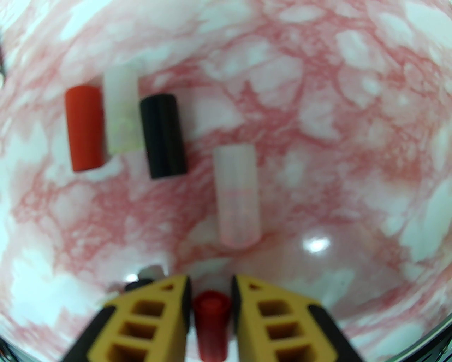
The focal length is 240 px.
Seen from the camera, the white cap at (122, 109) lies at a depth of 8.9 cm.
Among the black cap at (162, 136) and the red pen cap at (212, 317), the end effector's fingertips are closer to the red pen cap.
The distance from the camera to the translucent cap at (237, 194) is 8.3 cm.
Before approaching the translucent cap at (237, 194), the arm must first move 0.7 cm to the right and 3.9 cm up.
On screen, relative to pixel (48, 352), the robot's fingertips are higher.
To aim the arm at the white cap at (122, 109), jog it 3.9 cm to the left and 6.6 cm up.
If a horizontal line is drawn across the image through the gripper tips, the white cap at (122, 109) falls above it.
